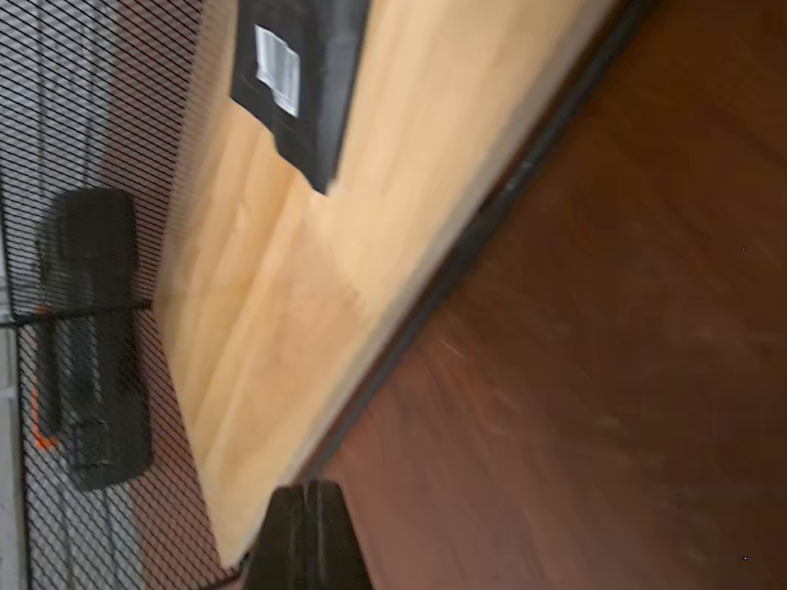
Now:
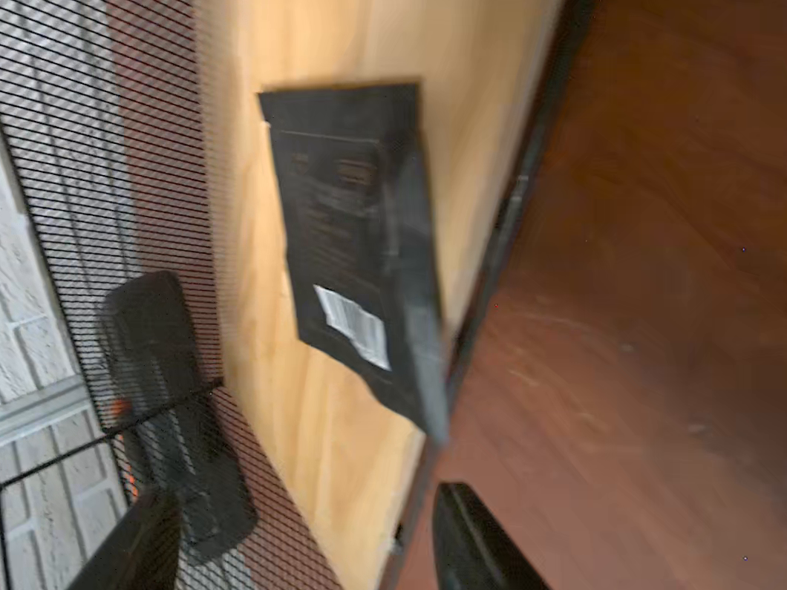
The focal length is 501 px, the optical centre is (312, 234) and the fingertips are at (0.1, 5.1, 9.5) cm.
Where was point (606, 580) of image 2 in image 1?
[477, 568]
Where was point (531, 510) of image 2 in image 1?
[421, 487]
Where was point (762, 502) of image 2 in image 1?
[655, 511]
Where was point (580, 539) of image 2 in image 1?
[462, 522]
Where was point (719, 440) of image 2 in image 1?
[630, 438]
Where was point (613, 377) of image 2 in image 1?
[535, 357]
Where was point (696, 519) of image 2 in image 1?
[579, 516]
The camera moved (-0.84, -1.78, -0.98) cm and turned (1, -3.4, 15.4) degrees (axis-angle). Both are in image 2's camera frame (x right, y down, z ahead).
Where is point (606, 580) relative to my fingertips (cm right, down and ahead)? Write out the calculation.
Same point in image 1: (477, 568)
Lens distortion: small
Without the rotation = (477, 568) rotated by (-1, 3.4, -15.4) degrees = (601, 528)
Shift in y = 528 - 580 = -52 px
Pixels from centre = 528 - 234 = 294 px
Depth = (focal length * move down - pixels from centre * move ahead) / shift = (501 * (-1.78) - 294 * (-0.98)) / (-52) = (-891.78 - (-288.12)) / (-52) = -603.66 / (-52) = 11.6 cm
Right of the camera ~ 6.8 cm
Down from the camera ~ 7.5 cm
From the fingertips = (right, down, depth) - fingertips = (6.8, 7.5, 11.6) - (0.1, 5.1, 9.5) = (6.7, 2.4, 2.1) cm
Between the fingers? no
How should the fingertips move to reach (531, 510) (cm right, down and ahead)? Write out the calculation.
Same point in image 1: (421, 487)
Lens distortion: small
Without the rotation = (421, 487) rotated by (-1, 3.4, -15.4) degrees = (520, 460)
Shift in y = 460 - 510 = -50 px
Pixels from centre = 460 - 234 = 226 px
Depth = (focal length * move down - pixels from centre * move ahead) / shift = (501 * (-1.78) - 226 * (-0.98)) / (-50) = (-891.78 - (-221.48)) / (-50) = -670.3 / (-50) = 13.4 cm
Right of the camera ~ 5.9 cm
Down from the camera ~ 6.9 cm
From the fingertips = (right, down, depth) - fingertips = (5.9, 6.9, 13.4) - (0.1, 5.1, 9.5) = (5.8, 1.8, 3.9) cm
Between the fingers? no
